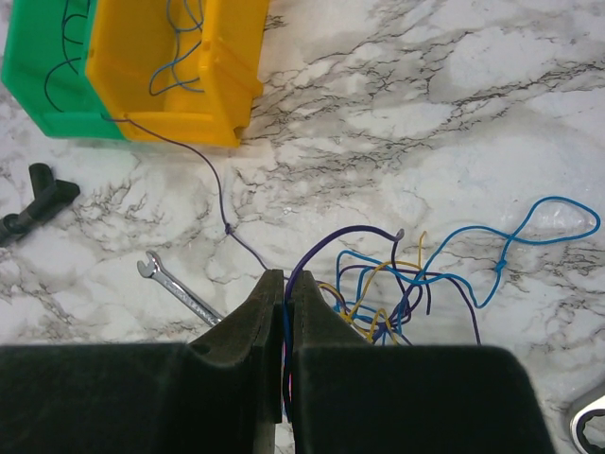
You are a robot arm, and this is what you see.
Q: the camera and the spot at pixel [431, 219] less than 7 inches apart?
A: no
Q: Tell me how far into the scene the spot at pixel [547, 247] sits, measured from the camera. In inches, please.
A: 9.1 inches
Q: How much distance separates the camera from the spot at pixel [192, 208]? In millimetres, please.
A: 342 millimetres
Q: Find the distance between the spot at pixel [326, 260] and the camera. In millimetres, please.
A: 287 millimetres
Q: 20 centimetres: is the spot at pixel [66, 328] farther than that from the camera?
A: yes
